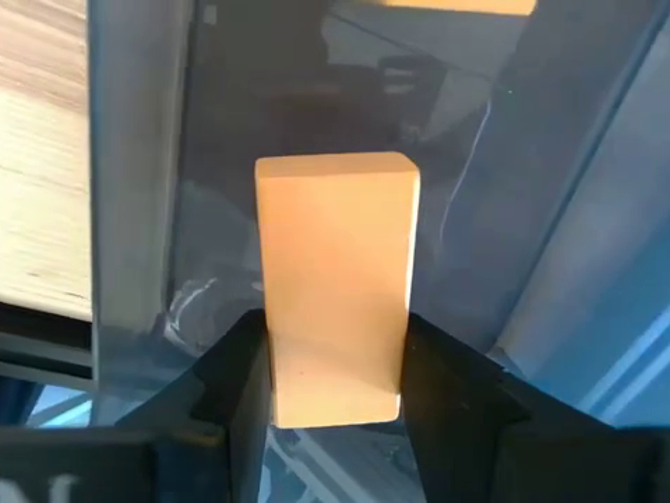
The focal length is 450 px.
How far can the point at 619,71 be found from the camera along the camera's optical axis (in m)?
0.133

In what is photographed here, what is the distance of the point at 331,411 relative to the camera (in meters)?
0.103

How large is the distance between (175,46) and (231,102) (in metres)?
0.019

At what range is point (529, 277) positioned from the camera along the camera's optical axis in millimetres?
166

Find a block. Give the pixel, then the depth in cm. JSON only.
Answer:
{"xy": [337, 280], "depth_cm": 9.1}

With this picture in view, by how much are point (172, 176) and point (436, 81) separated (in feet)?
0.255

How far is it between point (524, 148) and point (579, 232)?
1.61 inches

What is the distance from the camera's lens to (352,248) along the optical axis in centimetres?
8.9

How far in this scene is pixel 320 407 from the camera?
10.2 cm

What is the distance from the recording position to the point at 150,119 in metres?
0.116

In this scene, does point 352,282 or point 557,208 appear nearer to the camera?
point 352,282

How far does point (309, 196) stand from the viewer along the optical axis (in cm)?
8.4

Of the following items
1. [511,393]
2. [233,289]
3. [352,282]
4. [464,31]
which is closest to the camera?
[511,393]

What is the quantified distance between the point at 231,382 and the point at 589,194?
0.447ft

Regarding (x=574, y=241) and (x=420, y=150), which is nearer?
(x=420, y=150)

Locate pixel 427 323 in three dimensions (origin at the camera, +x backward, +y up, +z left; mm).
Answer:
(-92, -14, -18)

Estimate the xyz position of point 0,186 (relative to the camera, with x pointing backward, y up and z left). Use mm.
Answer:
(-126, 20, 102)

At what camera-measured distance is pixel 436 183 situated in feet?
0.461
